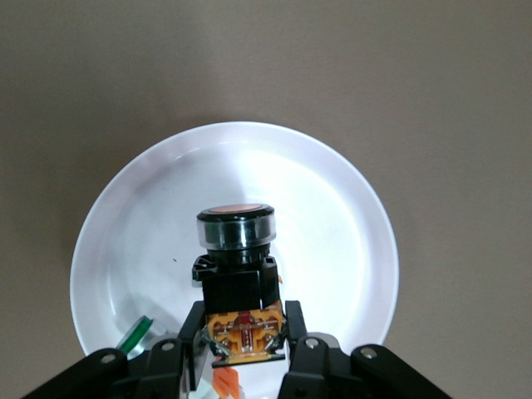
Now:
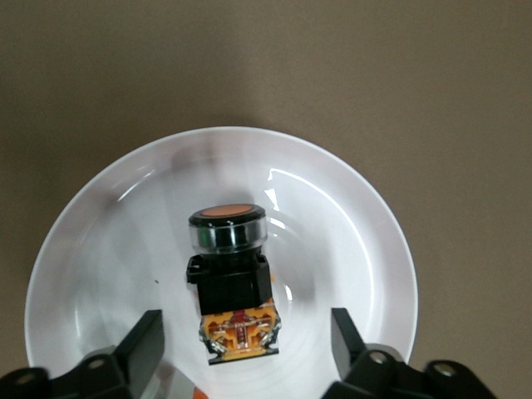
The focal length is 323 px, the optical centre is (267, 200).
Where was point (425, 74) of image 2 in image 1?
[388, 65]
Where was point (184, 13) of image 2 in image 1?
[180, 29]
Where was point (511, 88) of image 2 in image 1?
[462, 72]
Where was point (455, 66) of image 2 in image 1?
[413, 56]
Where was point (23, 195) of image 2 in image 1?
[55, 196]
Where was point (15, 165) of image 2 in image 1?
[46, 171]
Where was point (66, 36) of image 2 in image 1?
[81, 56]
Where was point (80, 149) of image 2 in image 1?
[100, 152]
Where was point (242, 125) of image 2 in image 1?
[237, 120]
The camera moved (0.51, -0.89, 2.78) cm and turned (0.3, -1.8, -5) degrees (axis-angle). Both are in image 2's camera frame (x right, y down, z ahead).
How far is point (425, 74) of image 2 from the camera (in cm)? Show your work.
In image 1: (388, 65)
Lens distortion: small
Corrected for the turn = (388, 65) rotated by (-0.3, 1.8, 5) degrees = (411, 77)
Shift in x = 411 − 425 = -14 px
Pixels from centre = 411 − 267 = 144 px
Depth = (focal length × move right − pixels from centre × move ahead) ÷ shift = (323 × 0.51 − 144 × 2.78) ÷ (-14) = (164.73 − 400.32) ÷ (-14) = -235.59 ÷ (-14) = 16.8 cm
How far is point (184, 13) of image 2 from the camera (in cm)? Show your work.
In image 1: (180, 29)
Lens distortion: small
Corrected for the turn = (180, 29) rotated by (-0.3, 1.8, 5) degrees = (206, 26)
Shift in x = 206 − 184 = 22 px
Pixels from centre = 206 − 267 = -61 px
Depth = (focal length × move right − pixels from centre × move ahead) ÷ shift = (323 × 0.51 − (-61) × 2.78) ÷ 22 = (164.73 − (-169.58)) ÷ 22 = 334.31 ÷ 22 = 15.2 cm
